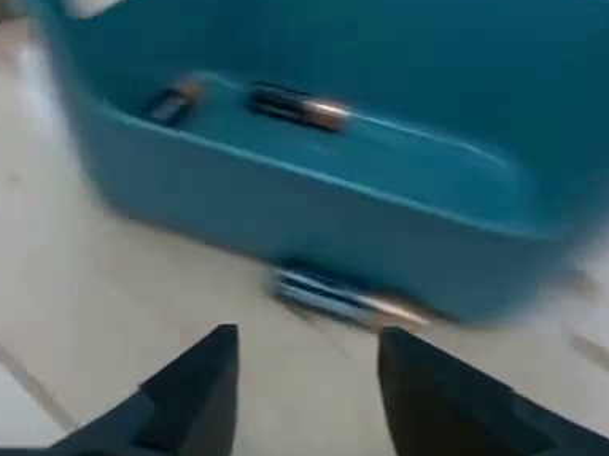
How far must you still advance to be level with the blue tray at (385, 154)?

Around 15.2 centimetres

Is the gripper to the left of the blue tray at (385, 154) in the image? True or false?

True

